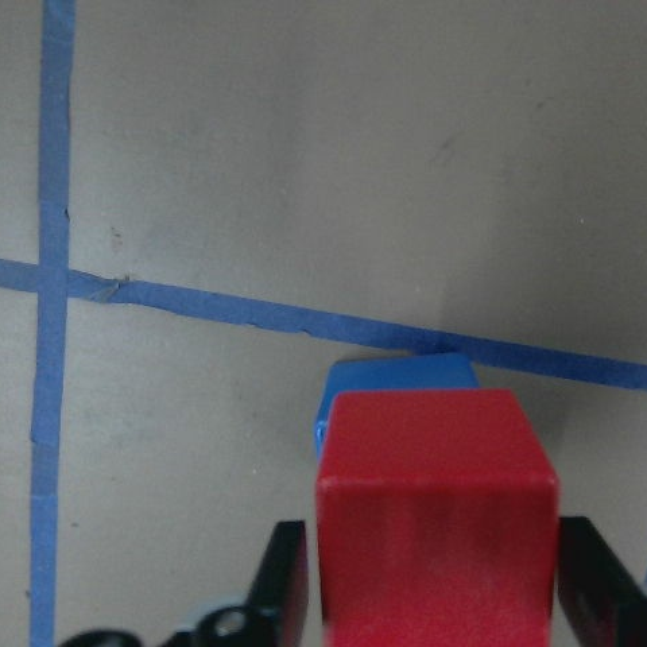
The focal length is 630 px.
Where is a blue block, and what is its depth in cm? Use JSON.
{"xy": [449, 370], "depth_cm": 20.4}
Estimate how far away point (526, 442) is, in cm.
13.6
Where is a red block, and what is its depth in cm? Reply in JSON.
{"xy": [437, 484], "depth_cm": 12.3}
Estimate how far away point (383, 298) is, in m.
0.214
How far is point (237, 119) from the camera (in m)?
0.199
